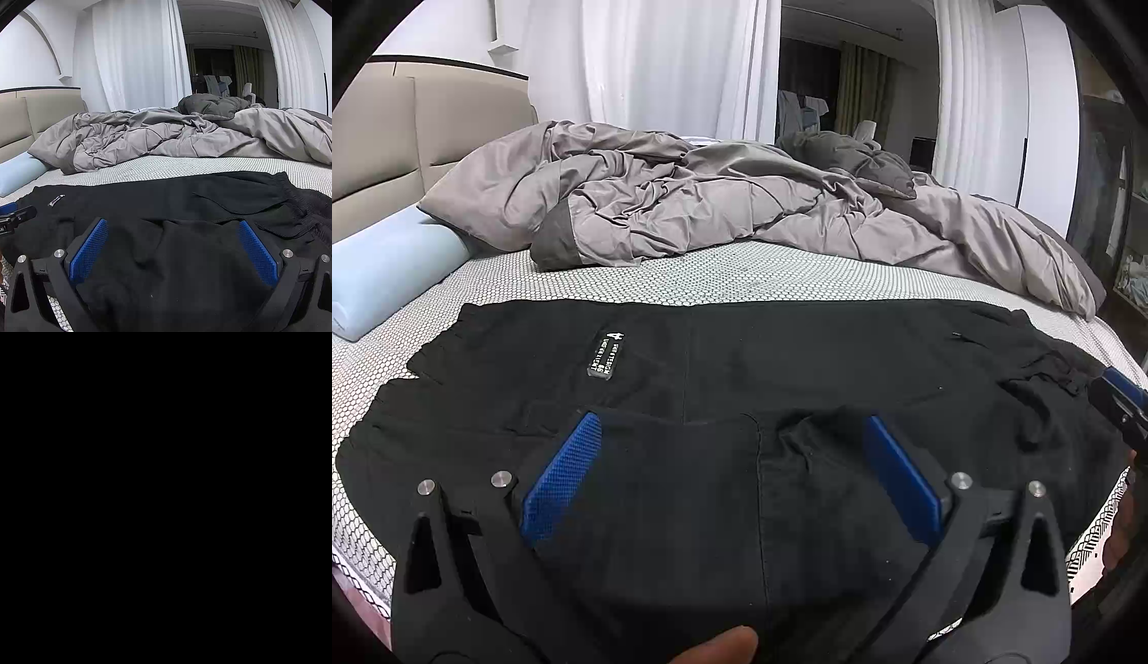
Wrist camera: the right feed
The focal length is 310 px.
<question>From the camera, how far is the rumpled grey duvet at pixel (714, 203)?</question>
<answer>approx. 744 millimeters</answer>
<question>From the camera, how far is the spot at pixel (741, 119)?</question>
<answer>approx. 1689 millimeters</answer>
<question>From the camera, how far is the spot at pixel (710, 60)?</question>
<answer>approx. 1480 millimeters</answer>
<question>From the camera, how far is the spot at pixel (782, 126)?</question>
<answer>approx. 3392 millimeters</answer>
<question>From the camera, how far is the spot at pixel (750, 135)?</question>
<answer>approx. 1754 millimeters</answer>
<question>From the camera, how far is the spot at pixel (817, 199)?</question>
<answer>approx. 839 millimeters</answer>
